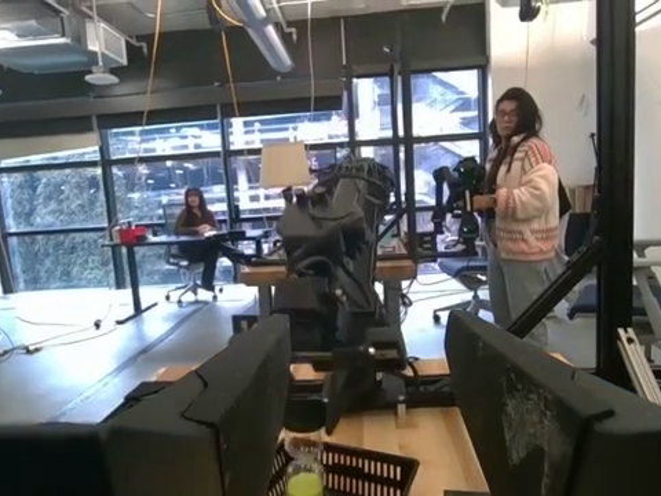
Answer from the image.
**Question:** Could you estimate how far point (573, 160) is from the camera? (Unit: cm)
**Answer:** Depth: 358.7 cm.

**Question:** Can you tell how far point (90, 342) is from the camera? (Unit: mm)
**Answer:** Roughly 3862 mm from the viewpoint.

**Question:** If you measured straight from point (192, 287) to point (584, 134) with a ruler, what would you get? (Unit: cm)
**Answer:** About 391.8 cm apart.

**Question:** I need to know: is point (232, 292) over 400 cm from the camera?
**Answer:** yep

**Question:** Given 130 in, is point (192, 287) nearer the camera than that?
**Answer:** nope

